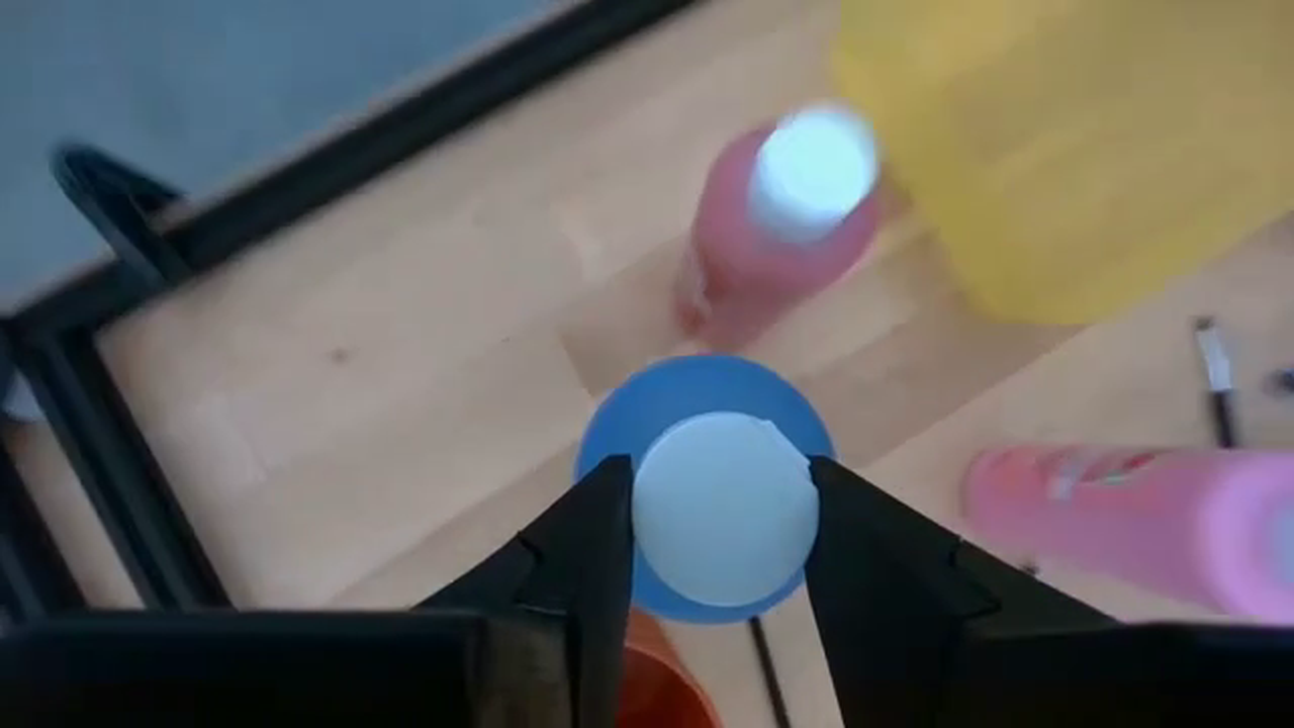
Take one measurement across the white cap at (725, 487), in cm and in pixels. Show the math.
Real size ≈ 2.8 cm
Endpoints: (725, 413), (725, 605)
Size in the image = 605 - 413 = 192 px
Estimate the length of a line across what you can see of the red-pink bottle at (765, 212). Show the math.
Real size ≈ 4.6 cm
Endpoints: (722, 152), (820, 288)
Size in the image = sqrt((820 - 722)^2 + (288 - 152)^2) = 168 px
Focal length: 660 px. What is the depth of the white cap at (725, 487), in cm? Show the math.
Depth = focal length * real size / size in the image = 660 * 2.8 / 192 = 9.6 cm
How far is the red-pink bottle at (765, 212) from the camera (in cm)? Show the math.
Depth = focal length * real size / size in the image = 660 * 4.6 / 168 = 18.1 cm
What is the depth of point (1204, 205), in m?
0.328
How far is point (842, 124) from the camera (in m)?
0.157
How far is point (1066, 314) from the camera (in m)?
0.321
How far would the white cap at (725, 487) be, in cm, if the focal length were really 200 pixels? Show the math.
Depth = focal length * real size / size in the image = 200 * 2.8 / 192 = 2.9 cm
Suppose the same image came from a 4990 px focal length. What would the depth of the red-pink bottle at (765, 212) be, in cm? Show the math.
Depth = focal length * real size / size in the image = 4990 * 4.6 / 168 = 136.6 cm
